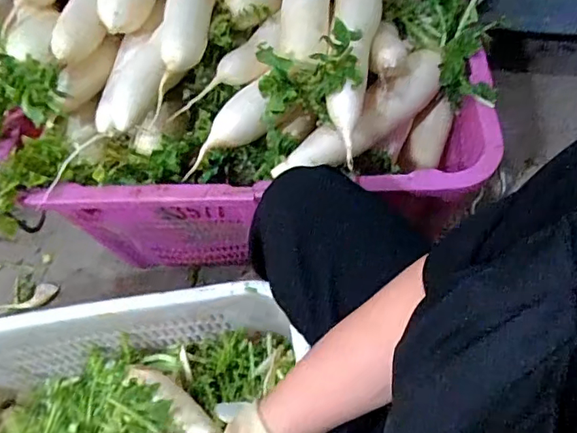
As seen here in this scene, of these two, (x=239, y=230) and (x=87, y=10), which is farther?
(x=239, y=230)

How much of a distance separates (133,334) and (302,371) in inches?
16.32

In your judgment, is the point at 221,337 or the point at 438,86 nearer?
the point at 438,86

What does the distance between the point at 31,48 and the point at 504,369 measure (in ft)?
2.161

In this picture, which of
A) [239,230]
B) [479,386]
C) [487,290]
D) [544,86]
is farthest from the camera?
[544,86]

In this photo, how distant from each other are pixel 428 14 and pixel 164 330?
0.610m

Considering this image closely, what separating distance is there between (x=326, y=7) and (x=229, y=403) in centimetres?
54.0

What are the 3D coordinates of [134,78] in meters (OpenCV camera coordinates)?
(-0.190, -0.172, 0.645)

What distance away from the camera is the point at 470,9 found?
27.99 inches

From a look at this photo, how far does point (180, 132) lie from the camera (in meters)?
0.684

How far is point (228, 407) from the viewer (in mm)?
685

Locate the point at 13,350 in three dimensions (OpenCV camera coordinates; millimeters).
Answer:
(-378, 184, 735)

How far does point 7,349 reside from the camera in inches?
28.66

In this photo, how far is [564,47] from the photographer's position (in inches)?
41.16

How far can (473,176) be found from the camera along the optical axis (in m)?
0.623

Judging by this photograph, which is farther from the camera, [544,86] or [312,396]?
[544,86]

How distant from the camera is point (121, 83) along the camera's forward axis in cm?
66.0

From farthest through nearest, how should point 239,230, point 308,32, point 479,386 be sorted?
point 239,230 → point 308,32 → point 479,386

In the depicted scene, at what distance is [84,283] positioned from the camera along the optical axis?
0.989 m

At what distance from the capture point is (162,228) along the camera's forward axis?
2.578 feet

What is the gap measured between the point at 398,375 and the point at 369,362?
0.143 feet

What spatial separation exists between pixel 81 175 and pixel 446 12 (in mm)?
551

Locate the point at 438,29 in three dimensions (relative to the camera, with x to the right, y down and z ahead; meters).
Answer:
(0.220, -0.276, 0.727)
